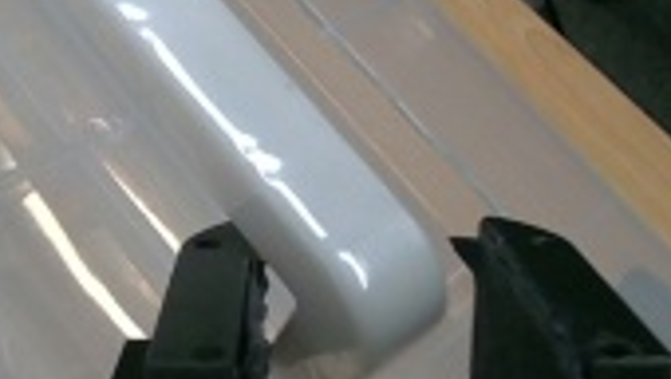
Looking through the camera, the spot at pixel 515,278 is about 3.5 in away.
Between the spot at pixel 219,317 and the spot at pixel 463,41, the one lying at greater depth is the spot at pixel 463,41.
Measured from the camera, the spot at pixel 9,341 is 11.6 in away.
Measured from the camera, the spot at pixel 317,1 is 16.5 in away.
The camera sees the spot at pixel 617,254 at a depth of 15.6 in.
The spot at pixel 637,258 has a depth from the camera of 15.7 in.
Straight-line distance, the spot at pixel 637,258 to the spot at pixel 617,254: 0.4 in.
